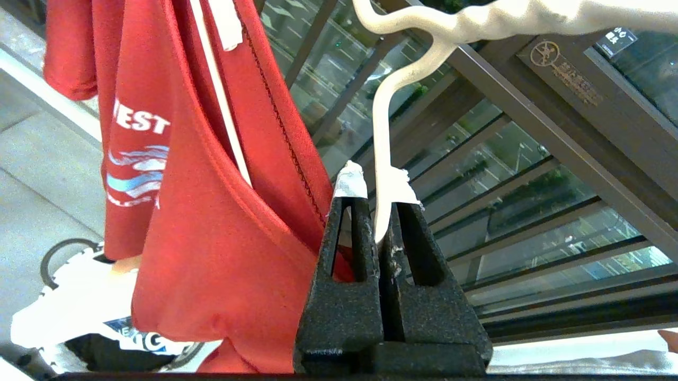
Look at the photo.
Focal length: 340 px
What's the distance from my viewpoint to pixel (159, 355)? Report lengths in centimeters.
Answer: 66.5 cm
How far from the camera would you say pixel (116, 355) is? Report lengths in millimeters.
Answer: 653 mm
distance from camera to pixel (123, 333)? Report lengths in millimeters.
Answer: 659 mm
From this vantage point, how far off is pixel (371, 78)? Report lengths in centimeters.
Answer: 75.5 cm
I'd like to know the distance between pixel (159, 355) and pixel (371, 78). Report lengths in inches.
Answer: 28.3 in
